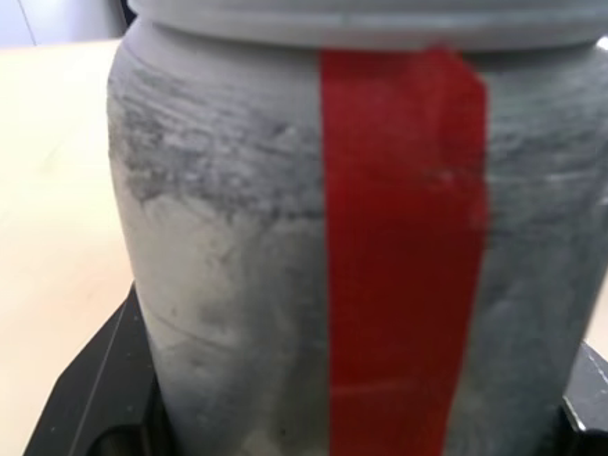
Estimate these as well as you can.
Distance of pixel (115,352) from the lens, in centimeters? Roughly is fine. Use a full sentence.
In this image, the depth of pixel (115,352) is roughly 7 cm.
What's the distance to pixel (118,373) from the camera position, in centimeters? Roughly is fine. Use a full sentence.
In camera coordinates, pixel (118,373) has a depth of 6 cm.
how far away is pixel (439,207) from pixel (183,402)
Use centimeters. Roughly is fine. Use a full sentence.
The estimated distance from pixel (439,207) to pixel (183,402) is 3 cm.
